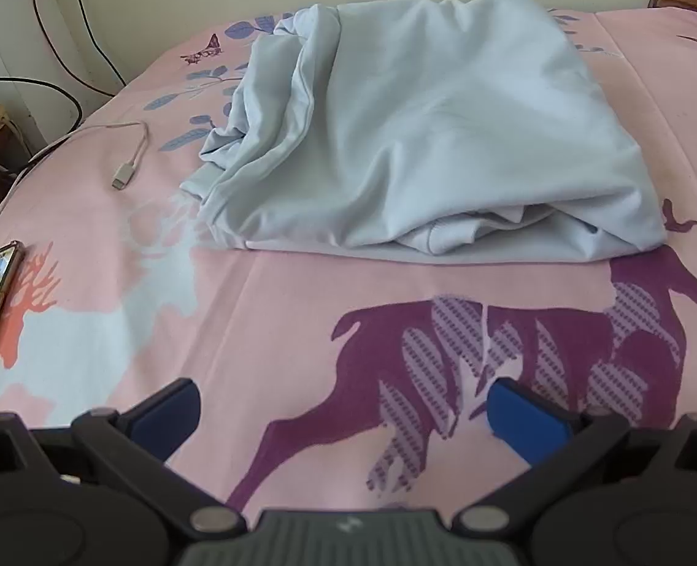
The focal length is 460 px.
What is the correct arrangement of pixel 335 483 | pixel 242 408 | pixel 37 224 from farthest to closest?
pixel 37 224 → pixel 242 408 → pixel 335 483

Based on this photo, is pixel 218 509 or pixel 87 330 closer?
pixel 218 509

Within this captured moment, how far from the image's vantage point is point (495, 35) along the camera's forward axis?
0.769 feet

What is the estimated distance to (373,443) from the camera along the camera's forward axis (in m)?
0.14

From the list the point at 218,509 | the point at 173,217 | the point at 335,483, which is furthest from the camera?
the point at 173,217

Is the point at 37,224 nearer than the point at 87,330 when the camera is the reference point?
No

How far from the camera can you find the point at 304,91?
215 millimetres

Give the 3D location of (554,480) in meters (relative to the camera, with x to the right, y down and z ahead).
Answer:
(0.035, 0.034, 0.067)

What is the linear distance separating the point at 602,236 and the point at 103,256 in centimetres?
26.3

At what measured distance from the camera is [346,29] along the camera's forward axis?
0.768ft

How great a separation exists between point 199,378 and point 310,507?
7.3cm

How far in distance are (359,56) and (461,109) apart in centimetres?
6.9

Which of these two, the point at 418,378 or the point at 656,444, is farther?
the point at 418,378

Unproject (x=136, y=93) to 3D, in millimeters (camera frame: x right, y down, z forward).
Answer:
(-247, -220, 456)

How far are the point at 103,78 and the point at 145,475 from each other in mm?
734

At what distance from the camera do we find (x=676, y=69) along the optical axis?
273mm

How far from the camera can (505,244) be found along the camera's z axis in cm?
18.0

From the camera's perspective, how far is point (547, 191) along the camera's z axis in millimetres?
160

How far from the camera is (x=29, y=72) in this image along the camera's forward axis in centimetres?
48.9

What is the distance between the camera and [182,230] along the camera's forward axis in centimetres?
24.2

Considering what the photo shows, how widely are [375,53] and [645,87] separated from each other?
8.16 inches

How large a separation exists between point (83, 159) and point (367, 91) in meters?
0.28

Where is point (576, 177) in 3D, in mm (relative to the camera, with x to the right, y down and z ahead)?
(89, -41, 159)
